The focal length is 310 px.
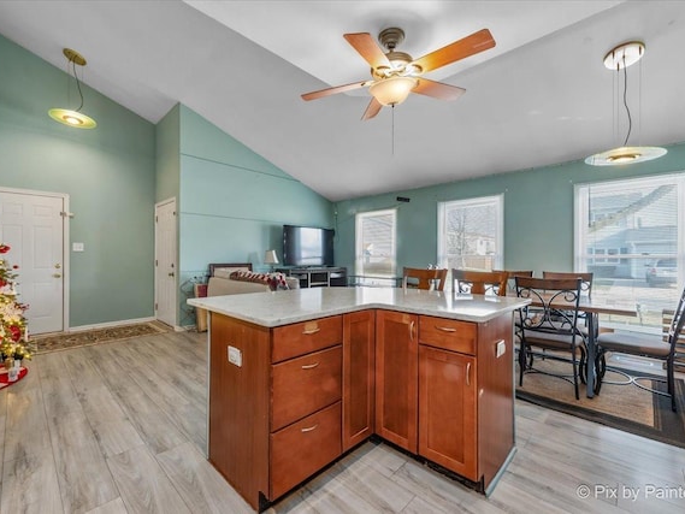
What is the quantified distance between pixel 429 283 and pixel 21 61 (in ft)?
21.1

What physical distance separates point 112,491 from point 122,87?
5.47 meters

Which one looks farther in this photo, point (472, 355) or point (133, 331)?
point (133, 331)

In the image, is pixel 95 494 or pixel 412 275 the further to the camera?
pixel 412 275

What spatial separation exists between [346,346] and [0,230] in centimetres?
535

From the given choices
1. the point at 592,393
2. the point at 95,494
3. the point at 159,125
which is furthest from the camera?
the point at 159,125

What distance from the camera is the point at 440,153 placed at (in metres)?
4.77

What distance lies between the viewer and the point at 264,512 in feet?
4.83

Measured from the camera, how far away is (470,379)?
61.9 inches

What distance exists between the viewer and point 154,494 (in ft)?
5.09

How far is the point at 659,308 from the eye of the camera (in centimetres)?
384

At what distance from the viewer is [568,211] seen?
4393 millimetres

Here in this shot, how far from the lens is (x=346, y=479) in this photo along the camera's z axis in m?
1.69

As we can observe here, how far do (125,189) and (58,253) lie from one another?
142 cm

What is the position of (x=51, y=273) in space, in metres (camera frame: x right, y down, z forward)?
(-4.36, 0.25, 4.46)

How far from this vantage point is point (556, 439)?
6.91ft

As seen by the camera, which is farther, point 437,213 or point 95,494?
point 437,213

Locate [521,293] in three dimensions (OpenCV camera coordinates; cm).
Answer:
(192, 39, 340)

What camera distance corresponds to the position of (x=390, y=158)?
5.18 meters

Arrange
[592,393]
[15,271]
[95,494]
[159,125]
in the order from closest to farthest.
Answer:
[95,494] < [592,393] < [15,271] < [159,125]

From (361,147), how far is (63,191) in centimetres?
467

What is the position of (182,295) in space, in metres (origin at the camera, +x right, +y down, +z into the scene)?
(-2.55, 0.61, 4.83)

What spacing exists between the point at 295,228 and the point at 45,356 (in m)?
4.18
